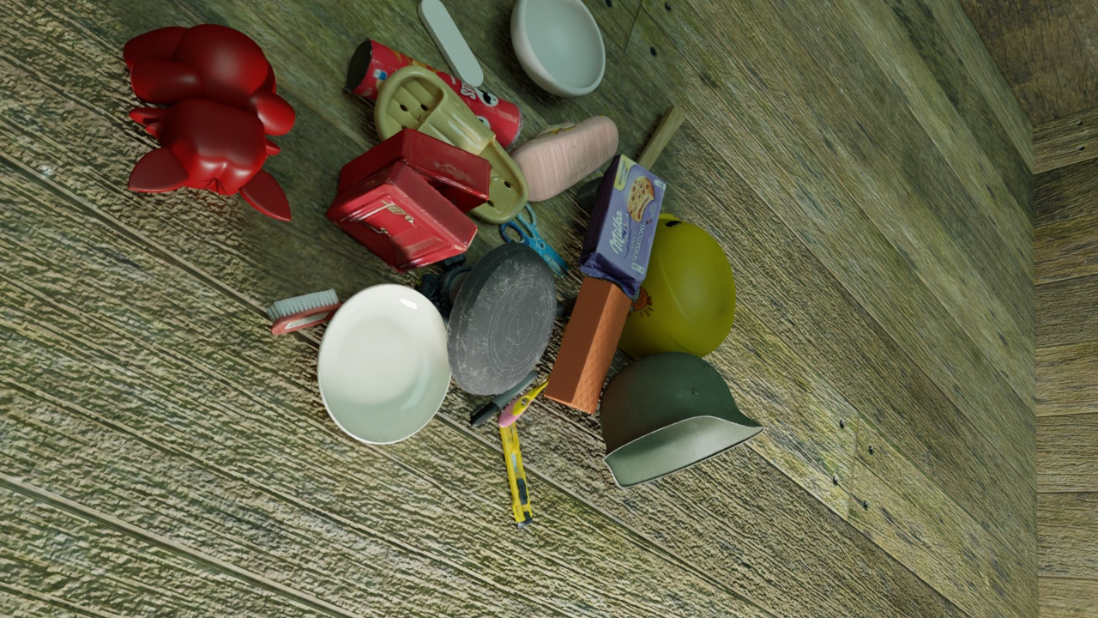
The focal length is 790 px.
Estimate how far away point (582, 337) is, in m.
1.07
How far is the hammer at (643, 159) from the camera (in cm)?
130.5
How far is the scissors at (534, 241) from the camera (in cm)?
113.7
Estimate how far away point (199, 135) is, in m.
0.73
